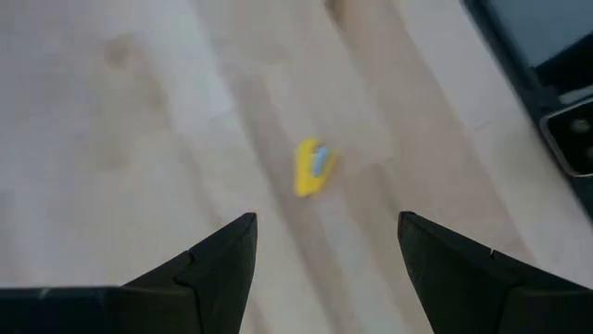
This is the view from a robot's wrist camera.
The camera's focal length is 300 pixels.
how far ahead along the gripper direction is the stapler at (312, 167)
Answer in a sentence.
The stapler at (312, 167) lies ahead of the gripper tips, along the gripper axis, by 8.8 cm.
